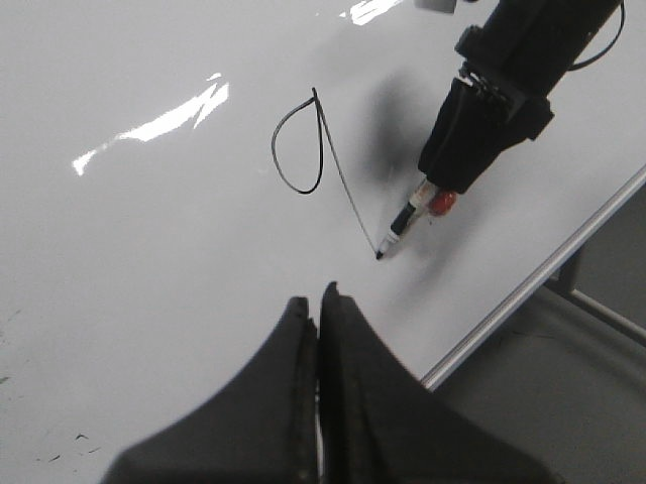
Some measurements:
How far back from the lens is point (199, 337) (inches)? Depth: 14 in.
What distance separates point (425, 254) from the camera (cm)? I'd say 45 cm.
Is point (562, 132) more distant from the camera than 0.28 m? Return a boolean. True
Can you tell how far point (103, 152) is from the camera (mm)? Estimated at 331 mm.
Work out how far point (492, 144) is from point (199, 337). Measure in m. Close to 0.26 m.
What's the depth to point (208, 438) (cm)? Approximately 6 cm.
